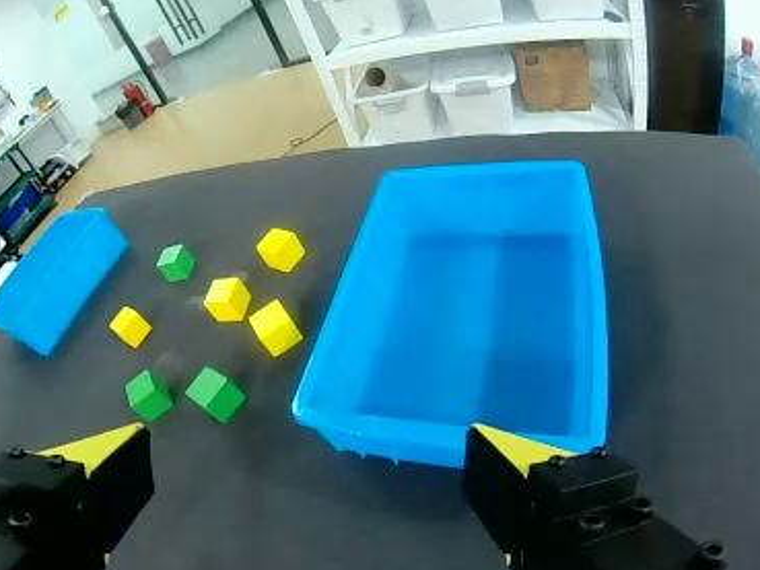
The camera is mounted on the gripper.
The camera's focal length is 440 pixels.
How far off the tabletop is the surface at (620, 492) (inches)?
7.5

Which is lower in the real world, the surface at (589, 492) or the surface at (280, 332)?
surface at (280, 332)

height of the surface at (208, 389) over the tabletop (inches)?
1.1

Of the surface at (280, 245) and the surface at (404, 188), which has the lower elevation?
surface at (280, 245)

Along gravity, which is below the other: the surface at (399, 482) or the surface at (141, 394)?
surface at (399, 482)

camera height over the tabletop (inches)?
10.9

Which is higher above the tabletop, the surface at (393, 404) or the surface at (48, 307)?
surface at (48, 307)

